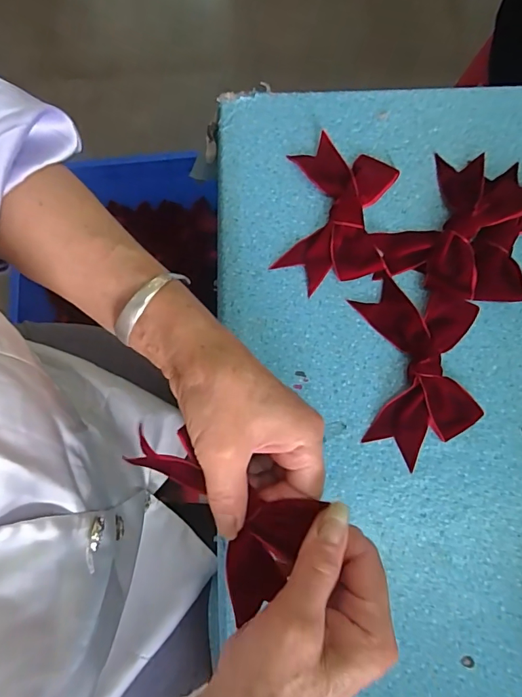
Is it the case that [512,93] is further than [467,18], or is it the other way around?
[467,18]

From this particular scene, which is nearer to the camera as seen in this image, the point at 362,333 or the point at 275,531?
the point at 275,531

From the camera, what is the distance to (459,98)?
0.415 m

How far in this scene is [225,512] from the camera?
0.249m

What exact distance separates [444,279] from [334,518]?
22.3 cm

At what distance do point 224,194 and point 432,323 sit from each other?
0.210m

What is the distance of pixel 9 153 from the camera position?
25.8 cm

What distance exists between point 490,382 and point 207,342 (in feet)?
0.784

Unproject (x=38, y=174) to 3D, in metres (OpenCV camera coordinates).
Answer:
(-0.139, -0.109, 0.274)

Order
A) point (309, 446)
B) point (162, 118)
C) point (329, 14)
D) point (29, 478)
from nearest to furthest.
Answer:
1. point (29, 478)
2. point (309, 446)
3. point (162, 118)
4. point (329, 14)

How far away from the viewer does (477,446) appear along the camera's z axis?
1.096 ft

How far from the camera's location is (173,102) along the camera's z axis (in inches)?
55.07

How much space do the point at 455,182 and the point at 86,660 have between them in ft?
1.433

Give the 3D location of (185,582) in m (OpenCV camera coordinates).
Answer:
(-0.064, 0.200, 0.373)

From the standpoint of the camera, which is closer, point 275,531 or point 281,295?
point 275,531

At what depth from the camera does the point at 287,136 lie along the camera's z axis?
0.407m

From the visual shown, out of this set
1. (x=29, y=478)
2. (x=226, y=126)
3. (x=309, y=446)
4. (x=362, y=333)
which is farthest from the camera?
(x=226, y=126)

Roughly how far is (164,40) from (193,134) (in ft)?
1.022

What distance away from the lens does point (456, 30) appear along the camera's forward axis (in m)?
1.587

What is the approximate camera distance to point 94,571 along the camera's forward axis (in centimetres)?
24.9

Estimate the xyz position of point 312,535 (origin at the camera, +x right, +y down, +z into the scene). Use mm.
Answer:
(28, 102, 237)

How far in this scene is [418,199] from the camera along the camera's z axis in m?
0.389

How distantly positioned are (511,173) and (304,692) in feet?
1.371
